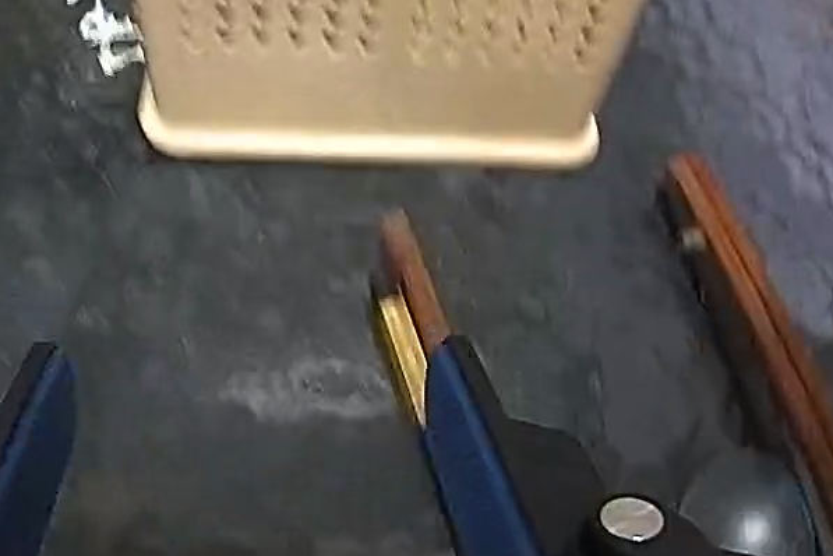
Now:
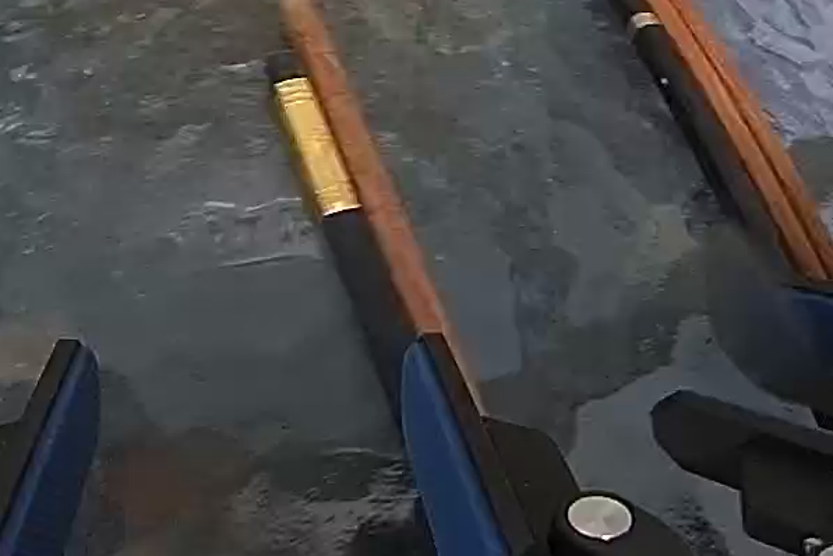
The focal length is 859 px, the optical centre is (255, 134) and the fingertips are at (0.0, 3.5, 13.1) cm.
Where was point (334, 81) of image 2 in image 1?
[425, 299]
